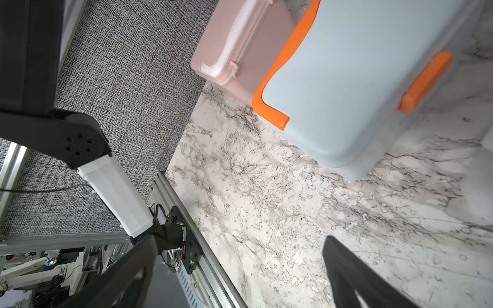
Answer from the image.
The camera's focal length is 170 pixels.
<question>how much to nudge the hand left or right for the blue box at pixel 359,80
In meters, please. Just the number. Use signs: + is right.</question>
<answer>+0.120</answer>
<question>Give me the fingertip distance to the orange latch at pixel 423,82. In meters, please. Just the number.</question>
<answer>0.201</answer>
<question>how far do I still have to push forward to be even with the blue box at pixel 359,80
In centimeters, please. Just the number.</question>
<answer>12.3</answer>
